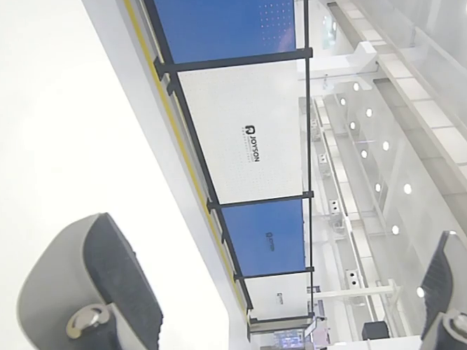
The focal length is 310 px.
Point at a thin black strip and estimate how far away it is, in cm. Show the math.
Pixel: (306, 52)
Edges: (158, 69), (312, 52)
Size in pixels = √((312 - 158)² + (69 - 52)²) = 155 px
Actual size ≈ 86.2 cm
Depth = focal length × actual size / size in pixels = 310 × 86.2 / 155 = 172.4 cm
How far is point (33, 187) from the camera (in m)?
0.261
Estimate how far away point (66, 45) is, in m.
0.313
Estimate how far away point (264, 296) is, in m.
3.156
